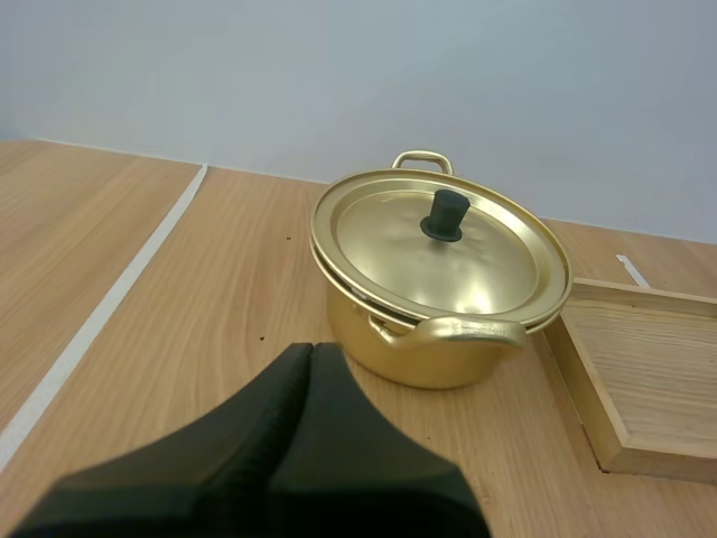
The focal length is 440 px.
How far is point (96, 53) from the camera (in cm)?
41.1
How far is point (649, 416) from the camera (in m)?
0.29
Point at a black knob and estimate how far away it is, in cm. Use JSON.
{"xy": [447, 214], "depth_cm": 27.2}
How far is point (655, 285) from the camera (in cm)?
44.3
